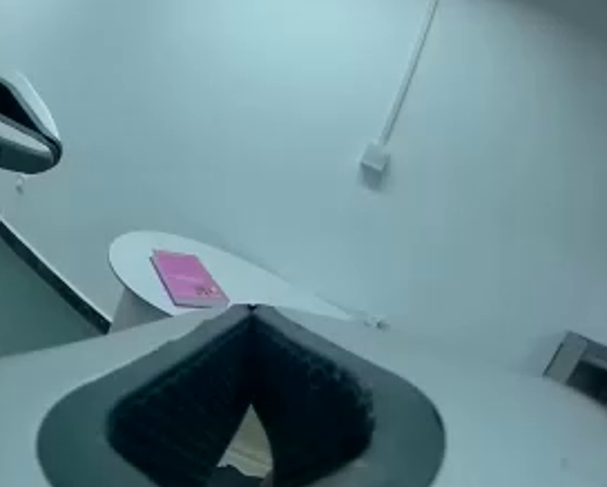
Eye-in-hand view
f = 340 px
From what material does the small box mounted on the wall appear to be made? The small wall-mounted box appears to be made of plastic.
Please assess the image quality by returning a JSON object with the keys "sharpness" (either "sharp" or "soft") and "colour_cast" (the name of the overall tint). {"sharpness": "soft", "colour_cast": "blue-green"}
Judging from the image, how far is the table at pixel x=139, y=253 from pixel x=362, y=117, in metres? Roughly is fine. Roughly 0.9 m.
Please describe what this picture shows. The picture shows a tilted view past a dark gripper towards a pink book lying on a white, rounded table, with a plain pale wall behind it.
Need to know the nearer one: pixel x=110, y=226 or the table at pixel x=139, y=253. The table at pixel x=139, y=253.
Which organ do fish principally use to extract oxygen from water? Their gills
